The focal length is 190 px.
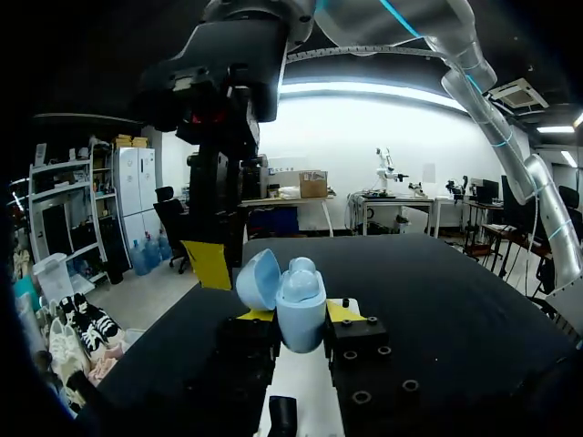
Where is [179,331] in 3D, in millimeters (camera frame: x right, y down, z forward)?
(-191, 157, 218)

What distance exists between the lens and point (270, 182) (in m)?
2.99

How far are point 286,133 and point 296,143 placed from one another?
0.830ft

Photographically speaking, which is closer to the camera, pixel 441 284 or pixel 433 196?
pixel 441 284

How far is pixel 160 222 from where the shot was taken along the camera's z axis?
2721 mm

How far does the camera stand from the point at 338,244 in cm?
59.0

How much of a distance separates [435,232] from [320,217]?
1910mm

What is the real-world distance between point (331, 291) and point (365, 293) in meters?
0.06

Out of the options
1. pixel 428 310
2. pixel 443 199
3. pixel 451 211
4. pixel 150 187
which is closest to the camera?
pixel 428 310

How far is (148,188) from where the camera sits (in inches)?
94.92

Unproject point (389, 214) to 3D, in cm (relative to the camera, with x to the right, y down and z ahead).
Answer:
(140.0, -24.7, 297.1)

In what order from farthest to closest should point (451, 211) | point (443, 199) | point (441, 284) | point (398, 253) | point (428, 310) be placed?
point (451, 211), point (443, 199), point (398, 253), point (441, 284), point (428, 310)

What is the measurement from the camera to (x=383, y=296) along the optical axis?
0.995 ft

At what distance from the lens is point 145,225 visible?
2.35m

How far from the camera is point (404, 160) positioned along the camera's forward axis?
273.3cm

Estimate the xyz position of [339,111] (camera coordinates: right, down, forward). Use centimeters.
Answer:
(56.9, -195.1, 272.1)

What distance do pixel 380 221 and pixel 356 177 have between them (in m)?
0.81

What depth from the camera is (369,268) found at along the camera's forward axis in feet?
1.36

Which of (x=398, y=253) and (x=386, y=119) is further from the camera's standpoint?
(x=386, y=119)

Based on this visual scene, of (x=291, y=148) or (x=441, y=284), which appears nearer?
(x=441, y=284)

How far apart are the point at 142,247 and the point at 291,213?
2284 millimetres

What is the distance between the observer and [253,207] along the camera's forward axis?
9.351ft

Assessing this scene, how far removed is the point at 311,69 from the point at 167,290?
3.51 meters
